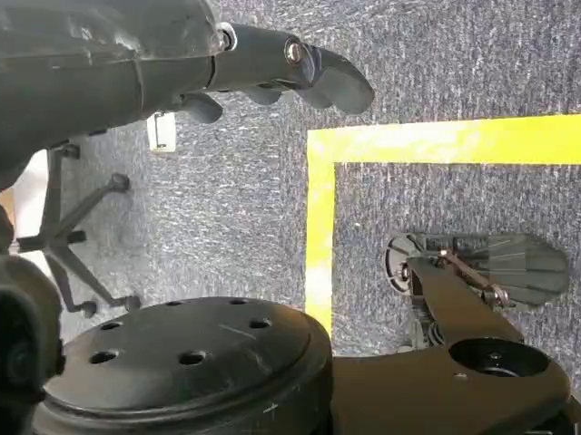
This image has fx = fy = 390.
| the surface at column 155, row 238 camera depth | 1.03 m |
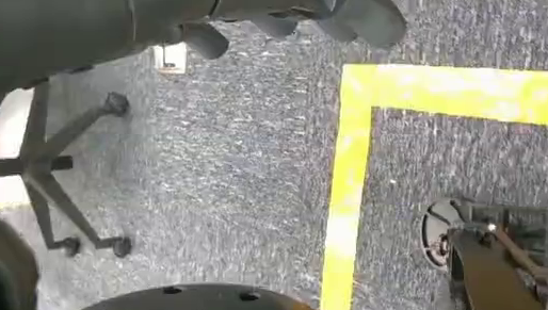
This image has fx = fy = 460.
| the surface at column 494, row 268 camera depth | 0.36 m |
